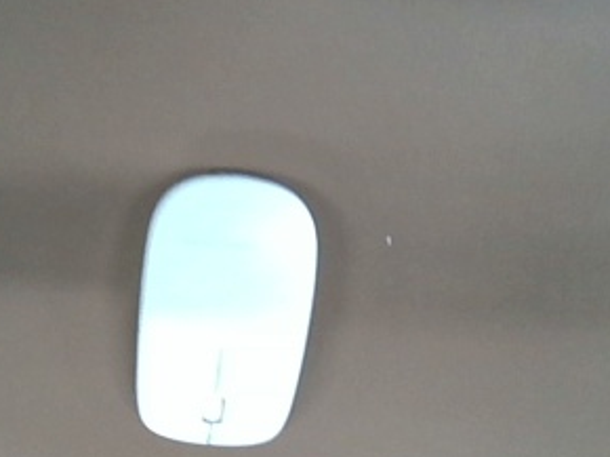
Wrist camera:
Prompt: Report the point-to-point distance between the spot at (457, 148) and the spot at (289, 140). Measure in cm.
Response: 5.5 centimeters

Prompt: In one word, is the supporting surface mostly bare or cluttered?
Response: Bare

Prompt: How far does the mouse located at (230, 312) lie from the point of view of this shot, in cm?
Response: 27.7 centimeters

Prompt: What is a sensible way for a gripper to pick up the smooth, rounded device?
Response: Gently grip its long sides

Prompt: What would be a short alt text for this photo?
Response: White computer mouse on a brown surface

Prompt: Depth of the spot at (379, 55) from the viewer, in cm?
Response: 26.2 centimeters

